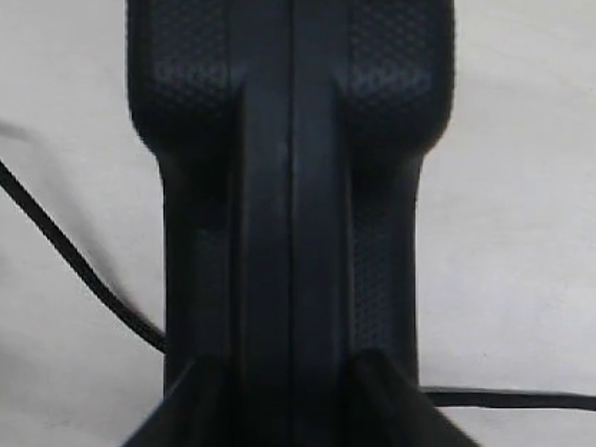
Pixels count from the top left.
### Range to the point at [178, 149] in meters? Just the number.
0.119

### I want to know how far the point at [108, 232] is from the point at [510, 86]. I need it in meters. Just the number.
0.196

### Length of the straight line joining the point at [575, 386] and the point at [178, 149] in meters? Just the number.
0.270

### Tell me: the point at [510, 86] or the point at [194, 300], which is nearer the camera?
point at [194, 300]

### Work out how far the point at [324, 113] is from the camera's viewpoint. I need it in meters. Just the number.
0.113

### What's the depth of the point at [108, 232] in this frame in meters? Just the number.
0.317

### Q: distance between the point at [324, 113] and the point at [194, 300] in meters? Just the number.
0.043

